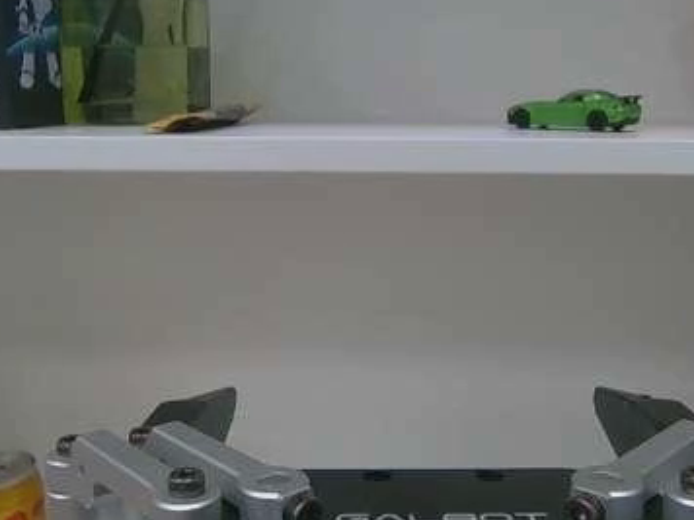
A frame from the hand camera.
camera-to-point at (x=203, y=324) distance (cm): 68
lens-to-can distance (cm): 58
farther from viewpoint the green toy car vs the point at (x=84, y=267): point at (x=84, y=267)
